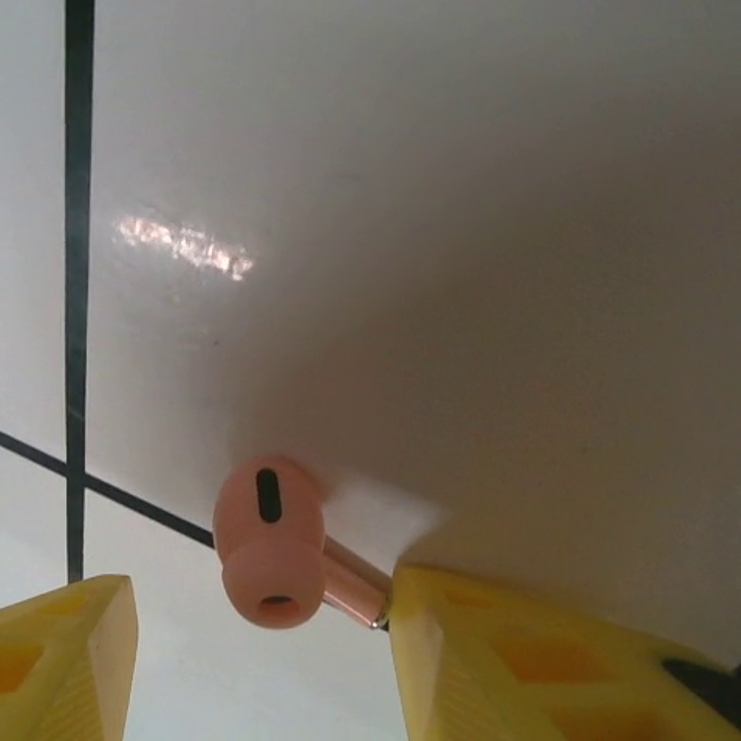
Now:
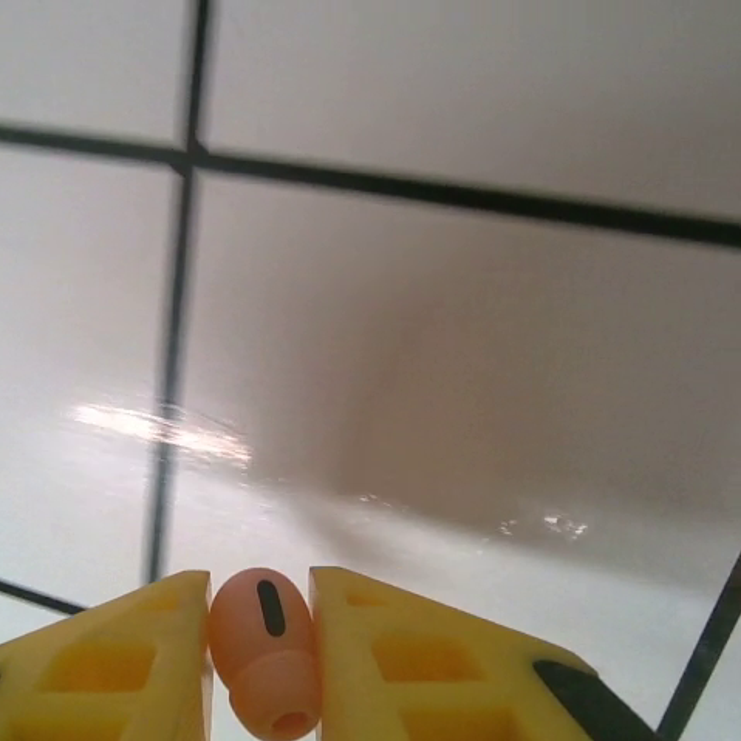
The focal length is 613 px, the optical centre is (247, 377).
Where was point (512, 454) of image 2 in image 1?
[592, 292]
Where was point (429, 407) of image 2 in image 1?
[465, 199]
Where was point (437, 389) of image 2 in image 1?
[483, 166]
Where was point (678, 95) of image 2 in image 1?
out of view
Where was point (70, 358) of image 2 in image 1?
out of view
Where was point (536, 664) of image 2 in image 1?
on the gripper
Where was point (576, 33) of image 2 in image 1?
out of view
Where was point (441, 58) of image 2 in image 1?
out of view
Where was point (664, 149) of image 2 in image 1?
out of view
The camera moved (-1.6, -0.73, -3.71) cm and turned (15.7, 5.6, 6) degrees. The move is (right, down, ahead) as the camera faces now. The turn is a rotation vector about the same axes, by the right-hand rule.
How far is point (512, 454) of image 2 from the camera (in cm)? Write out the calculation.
Match in image 1: (592, 292)
Lens distortion: small
With the camera's turn undone = (592, 292) rotated by (-15.7, -5.6, -6) degrees = (513, 430)
Parallax in y = 430 − 454 = -24 px
Pixels from centre = 430 − 377 = 53 px
Depth = (focal length × move down − pixels from centre × move ahead) / parallax = (613 × (-0.73) − 53 × (-3.71)) / (-24) = (-447.49 − (-196.63)) / (-24) = -250.86 / (-24) = 10.5 cm
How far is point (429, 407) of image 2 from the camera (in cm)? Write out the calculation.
Match in image 1: (465, 199)
Lens distortion: small
With the camera's turn undone = (465, 199) rotated by (-15.7, -5.6, -6) degrees = (382, 357)
Parallax in y = 357 − 407 = -50 px
Pixels from centre = 357 − 377 = -20 px
Depth = (focal length × move down − pixels from centre × move ahead) / parallax = (613 × (-0.73) − (-20) × (-3.71)) / (-50) = (-447.49 − 74.2) / (-50) = -521.69 / (-50) = 10.4 cm
